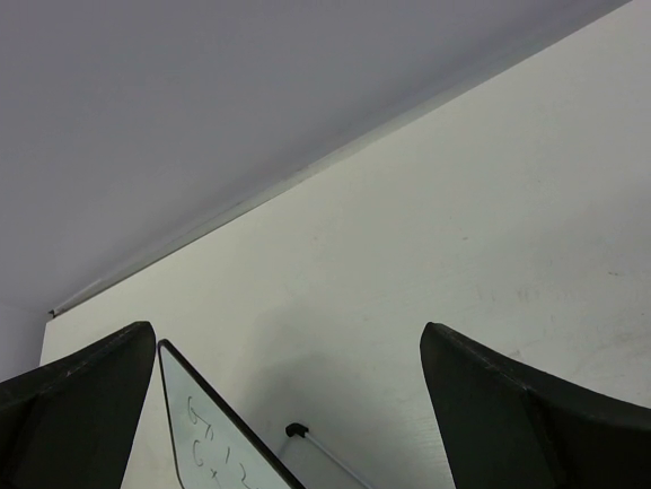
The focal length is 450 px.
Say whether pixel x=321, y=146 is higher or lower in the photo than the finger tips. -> Higher
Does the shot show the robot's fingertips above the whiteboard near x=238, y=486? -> Yes
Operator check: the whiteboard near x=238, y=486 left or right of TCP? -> Left
